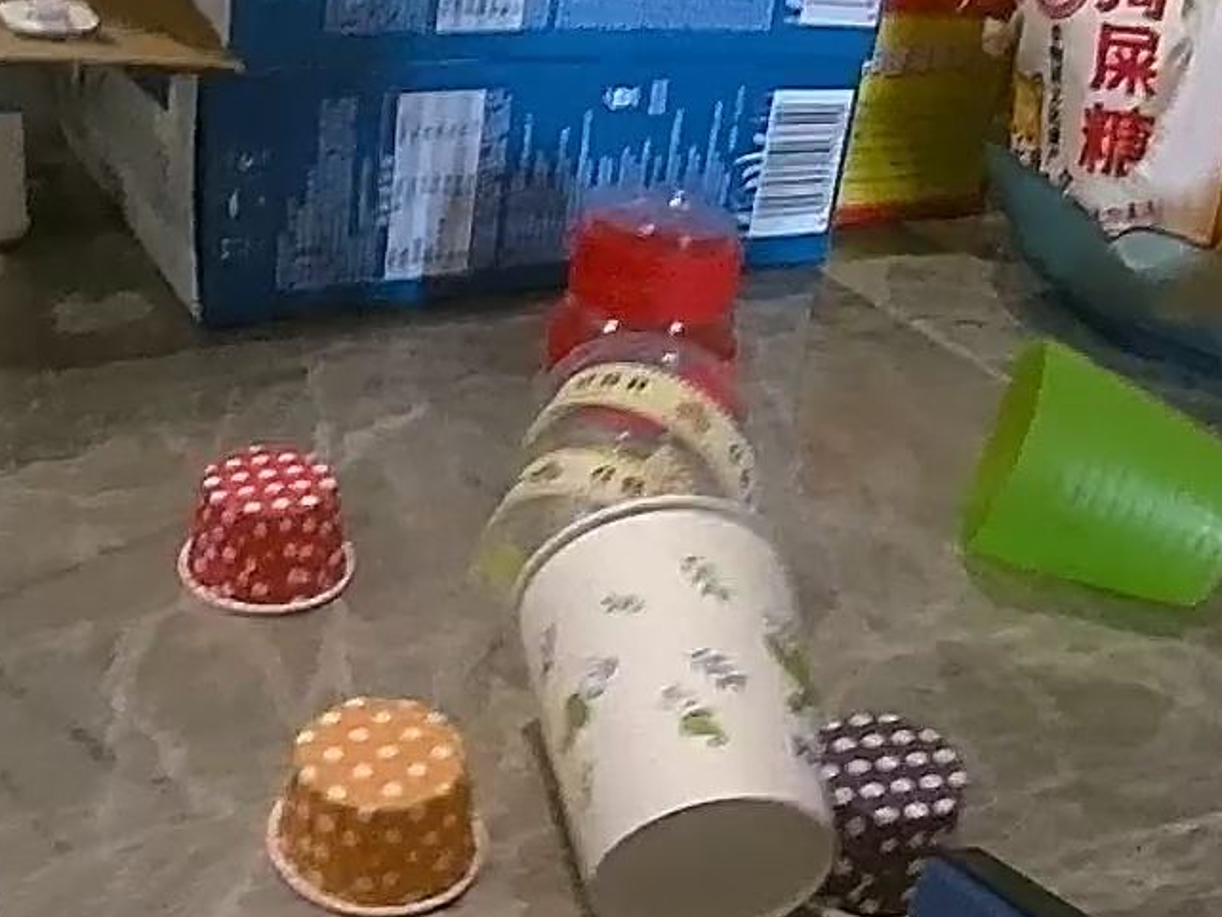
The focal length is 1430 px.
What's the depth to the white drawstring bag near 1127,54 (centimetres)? The depth is 52.7 centimetres.
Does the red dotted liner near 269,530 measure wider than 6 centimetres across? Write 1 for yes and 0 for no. 0
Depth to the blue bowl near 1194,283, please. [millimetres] Its depth is about 530 millimetres.
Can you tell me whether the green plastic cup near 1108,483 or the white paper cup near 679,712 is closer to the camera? The nearer one is the white paper cup.
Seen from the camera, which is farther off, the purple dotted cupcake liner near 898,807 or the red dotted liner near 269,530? The red dotted liner is more distant.
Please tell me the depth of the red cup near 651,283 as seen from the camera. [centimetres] Its depth is about 46.6 centimetres.
